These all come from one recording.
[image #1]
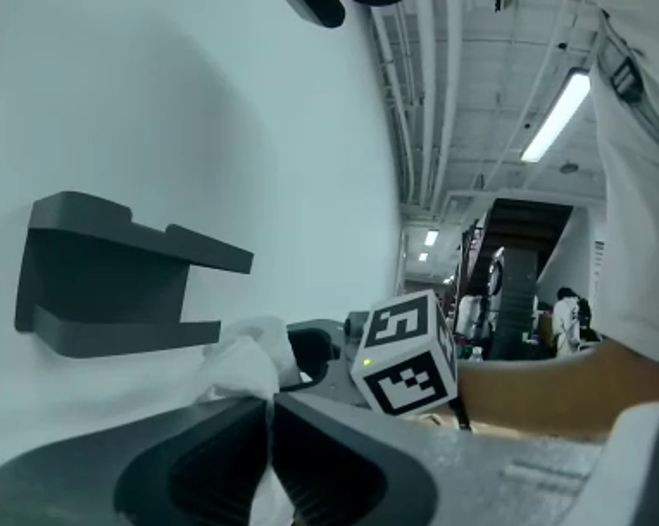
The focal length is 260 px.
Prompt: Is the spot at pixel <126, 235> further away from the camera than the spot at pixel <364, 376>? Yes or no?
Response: no

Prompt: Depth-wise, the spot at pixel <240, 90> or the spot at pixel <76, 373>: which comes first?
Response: spot at pixel <76, 373>

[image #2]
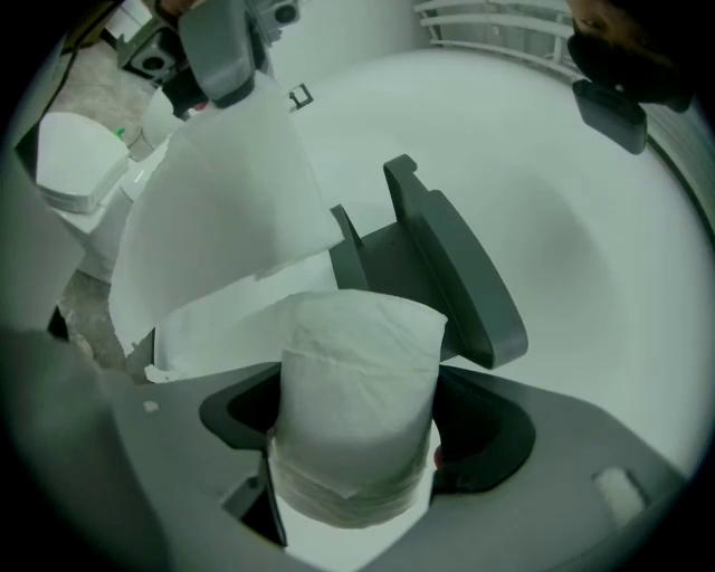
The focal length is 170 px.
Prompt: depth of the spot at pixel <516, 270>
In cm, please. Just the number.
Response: 14.5

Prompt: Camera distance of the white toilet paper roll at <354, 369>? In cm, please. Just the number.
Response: 5.8

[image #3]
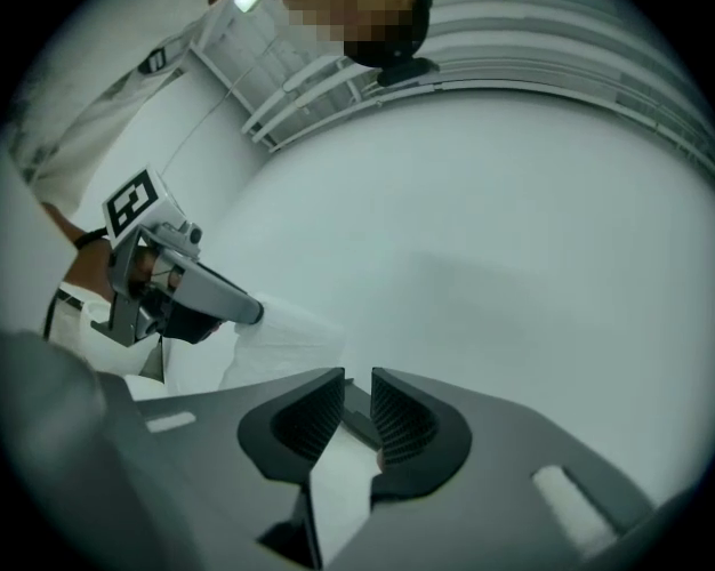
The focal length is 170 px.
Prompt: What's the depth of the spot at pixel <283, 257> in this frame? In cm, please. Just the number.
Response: 53.6

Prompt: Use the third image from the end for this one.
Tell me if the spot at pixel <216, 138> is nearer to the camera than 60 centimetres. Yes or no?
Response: yes

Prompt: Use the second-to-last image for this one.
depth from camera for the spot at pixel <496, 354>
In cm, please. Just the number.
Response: 6.7

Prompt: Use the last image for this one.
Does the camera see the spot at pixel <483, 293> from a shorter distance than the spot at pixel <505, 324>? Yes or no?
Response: no

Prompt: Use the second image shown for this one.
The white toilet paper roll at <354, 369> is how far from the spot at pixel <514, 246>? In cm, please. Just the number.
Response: 21.6

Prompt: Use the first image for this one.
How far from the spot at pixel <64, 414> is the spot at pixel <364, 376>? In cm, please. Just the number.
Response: 25.5

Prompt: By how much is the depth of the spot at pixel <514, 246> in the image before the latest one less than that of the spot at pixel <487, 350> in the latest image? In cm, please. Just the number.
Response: 6.0

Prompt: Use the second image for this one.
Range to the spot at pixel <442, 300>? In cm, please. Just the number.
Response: 15.9

